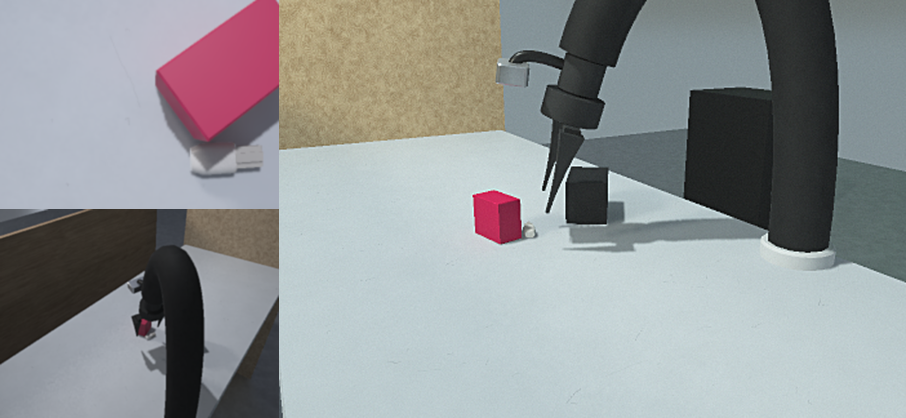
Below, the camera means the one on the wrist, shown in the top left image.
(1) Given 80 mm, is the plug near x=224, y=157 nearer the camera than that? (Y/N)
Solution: N.
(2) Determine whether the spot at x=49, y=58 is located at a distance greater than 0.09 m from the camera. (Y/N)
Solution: Y.
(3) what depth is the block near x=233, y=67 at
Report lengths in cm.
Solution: I'd say 15.2 cm.
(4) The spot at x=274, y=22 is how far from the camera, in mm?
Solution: Approximately 153 mm.
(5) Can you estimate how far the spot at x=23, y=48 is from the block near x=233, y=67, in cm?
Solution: It comes to 12.5 cm.
